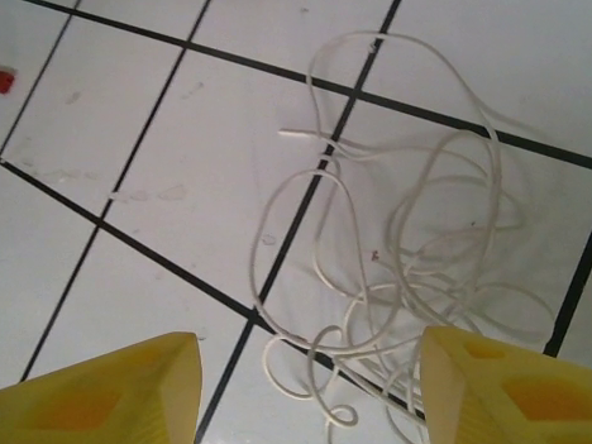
If I poke the red plug at (0, 81) on its right side, will it slide toward the centre of the photo? no
Would the red plug at (0, 81) appear on the left or right if this photo were shown mirrored? right
